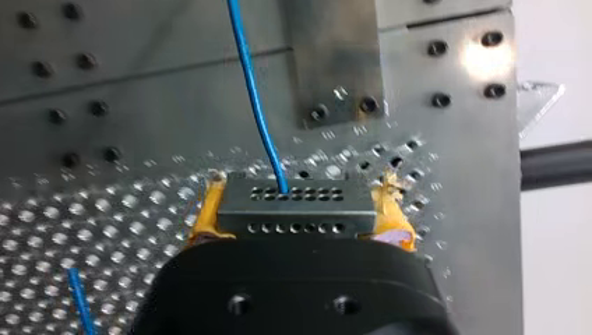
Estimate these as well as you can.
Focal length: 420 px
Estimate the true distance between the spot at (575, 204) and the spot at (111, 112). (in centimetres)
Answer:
32.1
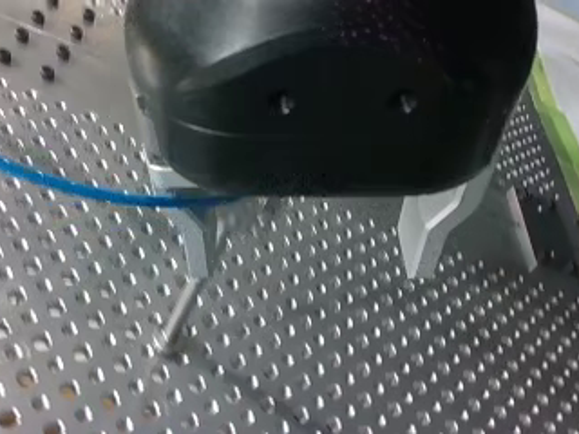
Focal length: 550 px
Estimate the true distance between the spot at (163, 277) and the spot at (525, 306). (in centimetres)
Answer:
29.0
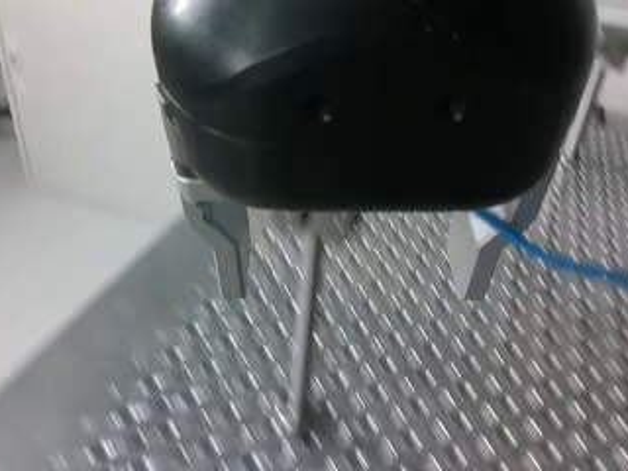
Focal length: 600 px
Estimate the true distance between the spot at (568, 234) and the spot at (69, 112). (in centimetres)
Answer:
139.8
